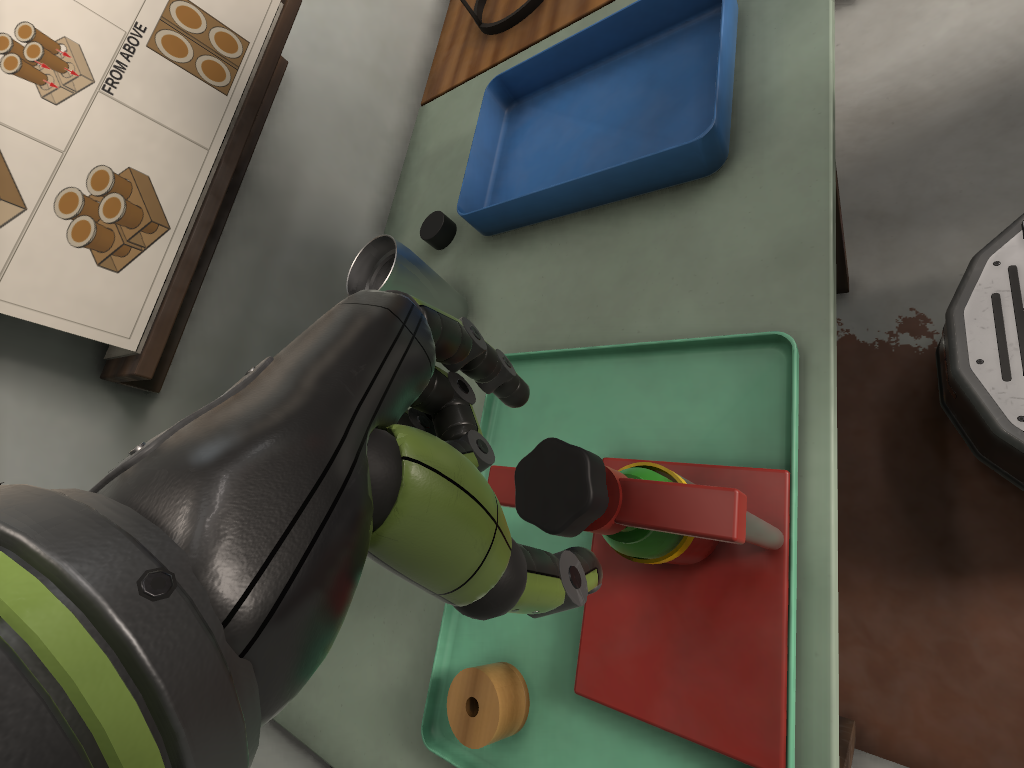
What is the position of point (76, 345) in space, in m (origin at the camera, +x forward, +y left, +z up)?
(0.473, 0.428, 0.038)

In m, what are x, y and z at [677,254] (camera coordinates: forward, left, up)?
(0.440, -0.151, 0.118)

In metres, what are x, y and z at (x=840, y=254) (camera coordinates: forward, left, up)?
(0.955, -0.653, 0.257)

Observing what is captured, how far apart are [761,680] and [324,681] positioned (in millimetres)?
453

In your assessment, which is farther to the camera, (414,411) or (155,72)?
(155,72)

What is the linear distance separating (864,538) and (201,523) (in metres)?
1.15

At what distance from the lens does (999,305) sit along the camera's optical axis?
723mm

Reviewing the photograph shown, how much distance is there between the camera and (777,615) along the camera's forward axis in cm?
29.4

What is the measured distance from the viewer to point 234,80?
0.49 m

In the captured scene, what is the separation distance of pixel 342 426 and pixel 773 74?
0.53 meters

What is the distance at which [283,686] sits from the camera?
0.07m

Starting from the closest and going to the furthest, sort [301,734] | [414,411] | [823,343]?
[414,411]
[823,343]
[301,734]

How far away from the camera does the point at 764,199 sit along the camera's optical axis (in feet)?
1.34

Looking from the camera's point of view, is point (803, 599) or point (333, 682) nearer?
point (803, 599)

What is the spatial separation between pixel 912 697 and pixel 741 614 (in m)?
0.84

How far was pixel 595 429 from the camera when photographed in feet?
1.40

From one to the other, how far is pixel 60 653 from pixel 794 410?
14.39 inches

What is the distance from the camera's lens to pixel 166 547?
6.3 centimetres

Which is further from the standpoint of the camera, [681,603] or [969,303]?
[969,303]

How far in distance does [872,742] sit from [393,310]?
3.780 feet

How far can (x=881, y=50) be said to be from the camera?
1.21 metres

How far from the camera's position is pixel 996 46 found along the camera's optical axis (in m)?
1.06

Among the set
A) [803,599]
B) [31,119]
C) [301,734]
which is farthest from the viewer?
[301,734]
